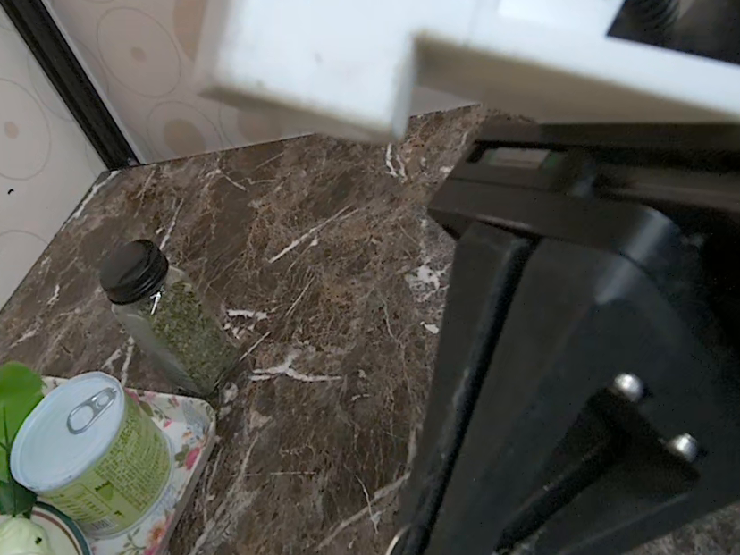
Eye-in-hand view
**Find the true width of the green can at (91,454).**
It's about 9.4 centimetres across.

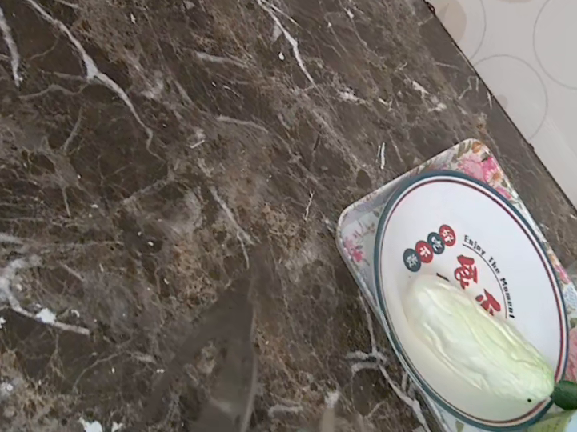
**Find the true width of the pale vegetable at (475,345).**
It's about 4.9 centimetres across.

